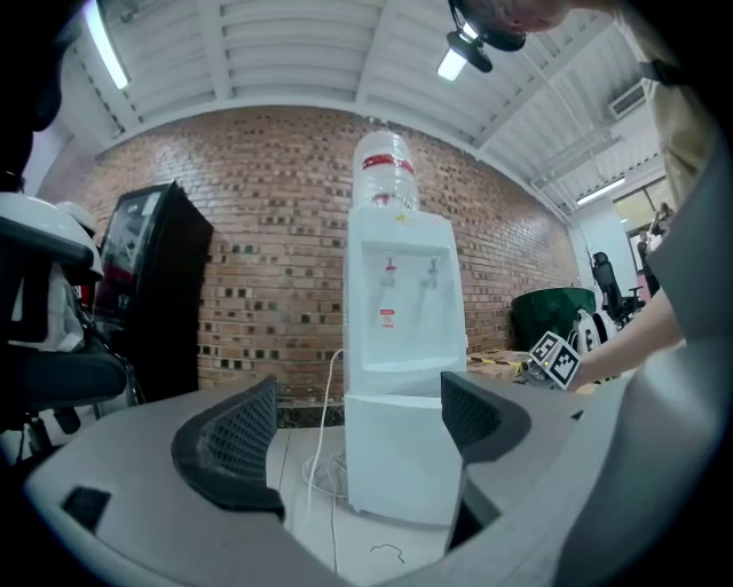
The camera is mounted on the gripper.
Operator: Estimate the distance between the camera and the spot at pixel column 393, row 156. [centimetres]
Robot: 51.8 cm
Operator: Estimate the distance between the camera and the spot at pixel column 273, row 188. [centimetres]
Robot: 89.8 cm
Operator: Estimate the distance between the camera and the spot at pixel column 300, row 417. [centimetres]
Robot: 72.3 cm
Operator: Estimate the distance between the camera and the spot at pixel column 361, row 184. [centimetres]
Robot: 54.0 cm
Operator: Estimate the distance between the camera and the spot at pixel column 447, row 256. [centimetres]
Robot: 42.8 cm
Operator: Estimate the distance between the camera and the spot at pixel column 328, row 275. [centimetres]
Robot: 90.7 cm
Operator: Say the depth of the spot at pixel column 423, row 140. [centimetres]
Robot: 136.9 cm
